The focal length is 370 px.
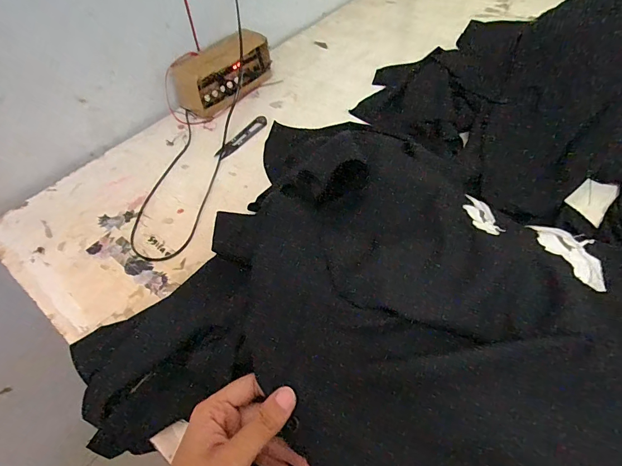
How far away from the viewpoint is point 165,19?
0.614 metres

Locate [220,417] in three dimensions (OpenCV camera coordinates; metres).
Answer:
(-0.067, 0.134, 0.267)

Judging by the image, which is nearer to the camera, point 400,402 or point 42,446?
point 400,402

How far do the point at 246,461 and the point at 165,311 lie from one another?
208 millimetres

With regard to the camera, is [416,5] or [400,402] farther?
[416,5]

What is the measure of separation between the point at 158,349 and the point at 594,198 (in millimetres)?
570

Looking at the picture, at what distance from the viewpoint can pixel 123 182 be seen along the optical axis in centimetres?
56.4

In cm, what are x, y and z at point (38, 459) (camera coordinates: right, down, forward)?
(-61.8, 51.2, 81.9)

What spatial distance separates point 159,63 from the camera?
636 millimetres

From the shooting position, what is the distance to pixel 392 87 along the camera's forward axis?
660mm

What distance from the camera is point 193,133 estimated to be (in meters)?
0.630

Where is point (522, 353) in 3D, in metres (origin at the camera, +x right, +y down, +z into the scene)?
(0.198, 0.113, 0.355)

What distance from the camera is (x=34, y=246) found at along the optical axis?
0.489 meters

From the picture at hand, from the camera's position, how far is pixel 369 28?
0.852 metres

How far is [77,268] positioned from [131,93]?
317mm

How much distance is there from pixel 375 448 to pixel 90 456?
956 millimetres

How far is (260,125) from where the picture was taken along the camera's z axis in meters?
0.633

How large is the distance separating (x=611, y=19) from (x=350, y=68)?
403mm

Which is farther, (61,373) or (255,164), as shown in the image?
(61,373)

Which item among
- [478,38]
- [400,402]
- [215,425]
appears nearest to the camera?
[215,425]

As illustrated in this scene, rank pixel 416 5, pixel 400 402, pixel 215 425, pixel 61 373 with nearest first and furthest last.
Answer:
pixel 215 425 → pixel 400 402 → pixel 61 373 → pixel 416 5

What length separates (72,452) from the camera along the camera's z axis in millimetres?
887

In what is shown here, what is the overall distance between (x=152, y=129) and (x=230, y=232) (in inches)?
12.71
